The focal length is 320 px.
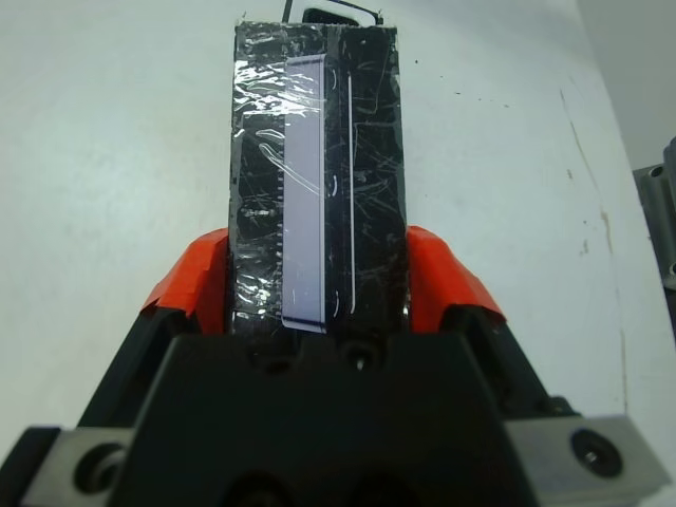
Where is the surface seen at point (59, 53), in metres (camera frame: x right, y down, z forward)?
(-0.108, -0.088, 0.128)

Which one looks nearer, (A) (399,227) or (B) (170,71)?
(A) (399,227)

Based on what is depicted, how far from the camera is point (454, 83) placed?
0.19 metres

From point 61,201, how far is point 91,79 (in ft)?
0.18

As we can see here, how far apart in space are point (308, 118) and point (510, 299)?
0.12 meters

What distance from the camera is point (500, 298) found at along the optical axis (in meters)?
0.15

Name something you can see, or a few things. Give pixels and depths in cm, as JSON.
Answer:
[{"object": "pale grey strip", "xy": [307, 180], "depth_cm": 10.9}]

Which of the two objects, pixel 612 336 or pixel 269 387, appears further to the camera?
pixel 612 336

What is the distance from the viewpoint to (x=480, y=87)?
0.20 meters

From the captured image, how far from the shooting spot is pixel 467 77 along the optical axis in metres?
0.20

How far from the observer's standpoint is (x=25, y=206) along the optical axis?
107mm

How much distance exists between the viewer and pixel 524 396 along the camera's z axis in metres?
0.06

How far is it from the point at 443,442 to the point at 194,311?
2.47 inches

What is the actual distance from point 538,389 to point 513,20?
0.969 feet

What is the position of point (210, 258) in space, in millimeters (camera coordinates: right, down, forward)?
(-32, -2, 96)

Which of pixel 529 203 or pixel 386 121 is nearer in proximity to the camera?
pixel 386 121

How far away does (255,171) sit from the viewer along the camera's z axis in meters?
0.11

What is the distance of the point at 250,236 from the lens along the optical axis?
0.11 meters
